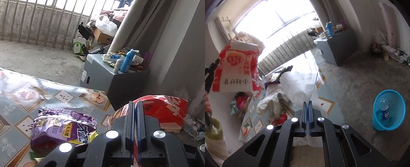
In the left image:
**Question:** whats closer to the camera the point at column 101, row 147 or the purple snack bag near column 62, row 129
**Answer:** The point at column 101, row 147.

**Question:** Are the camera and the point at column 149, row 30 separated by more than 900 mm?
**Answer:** Yes.

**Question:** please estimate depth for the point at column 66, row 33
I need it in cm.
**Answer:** 220.6 cm.

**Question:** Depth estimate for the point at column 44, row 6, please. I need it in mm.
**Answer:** 1836 mm.

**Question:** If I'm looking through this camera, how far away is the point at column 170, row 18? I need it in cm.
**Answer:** 131.4 cm.

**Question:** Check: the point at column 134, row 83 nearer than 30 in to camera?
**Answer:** No.

